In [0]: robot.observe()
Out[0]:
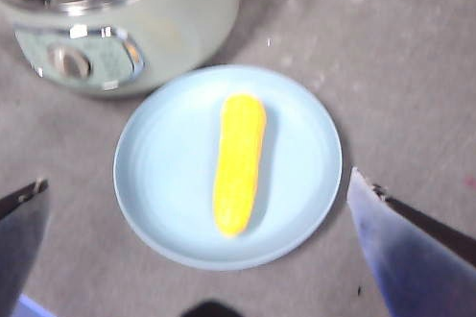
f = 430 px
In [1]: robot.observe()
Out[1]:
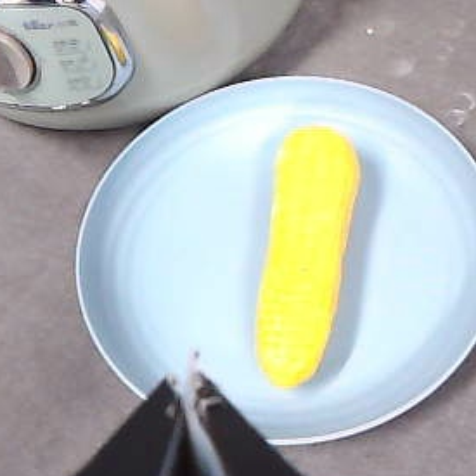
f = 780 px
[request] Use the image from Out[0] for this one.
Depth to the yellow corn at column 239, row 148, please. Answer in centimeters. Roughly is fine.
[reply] 37
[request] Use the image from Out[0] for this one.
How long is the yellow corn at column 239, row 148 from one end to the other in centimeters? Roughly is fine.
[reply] 13
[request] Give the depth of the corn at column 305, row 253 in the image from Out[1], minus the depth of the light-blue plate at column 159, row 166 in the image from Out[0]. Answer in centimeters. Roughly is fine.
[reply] -5
